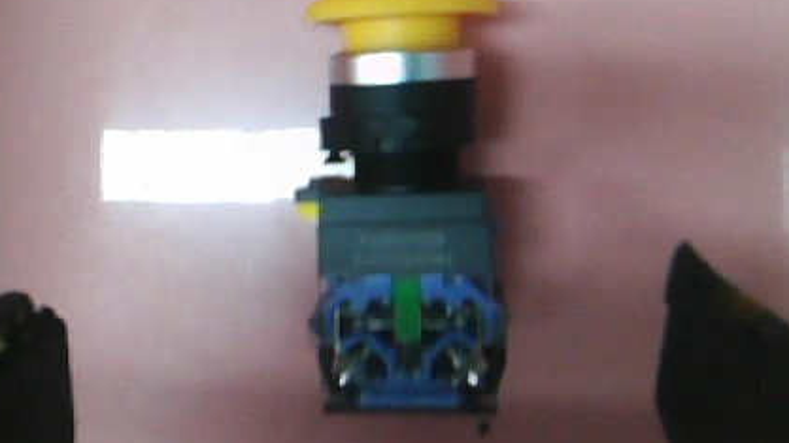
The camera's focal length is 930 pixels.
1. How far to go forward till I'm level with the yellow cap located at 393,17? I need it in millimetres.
67mm
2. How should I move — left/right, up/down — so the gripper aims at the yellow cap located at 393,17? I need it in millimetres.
right by 6mm and up by 25mm
